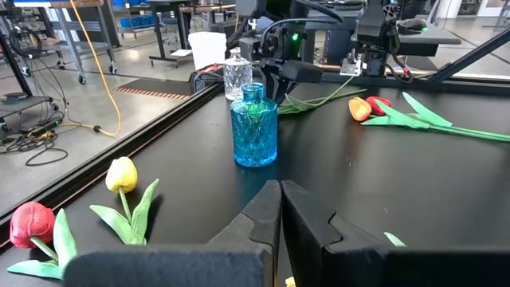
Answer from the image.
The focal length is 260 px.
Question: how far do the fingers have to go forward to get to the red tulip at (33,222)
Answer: Something like 10.4 centimeters.

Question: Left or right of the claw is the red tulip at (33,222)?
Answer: left

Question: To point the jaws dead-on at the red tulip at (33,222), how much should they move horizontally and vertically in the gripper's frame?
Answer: It's 22.3 centimeters left and 9.5 centimeters down.

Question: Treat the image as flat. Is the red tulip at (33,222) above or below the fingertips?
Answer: The red tulip at (33,222) appears below the fingertips in the image.

